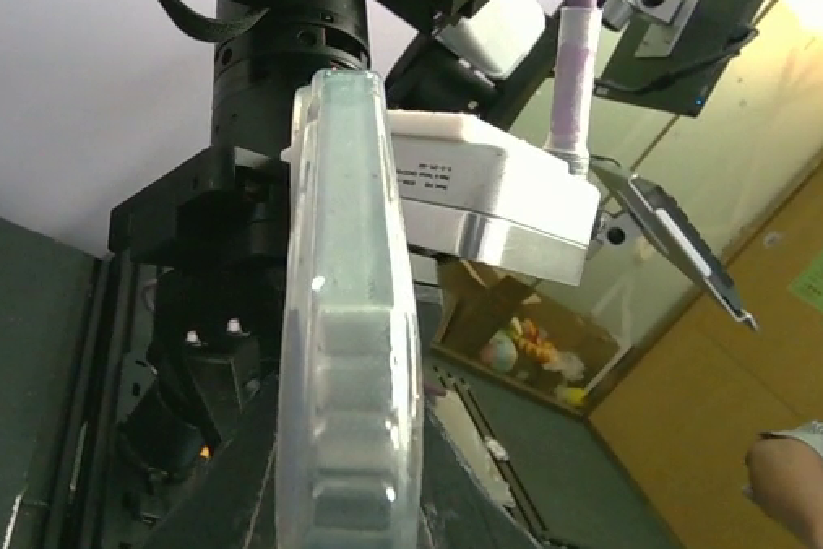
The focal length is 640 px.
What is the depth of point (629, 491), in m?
3.102
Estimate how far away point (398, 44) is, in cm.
71.4
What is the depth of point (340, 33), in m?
0.213
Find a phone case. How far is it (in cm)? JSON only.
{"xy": [348, 330], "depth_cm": 5.8}
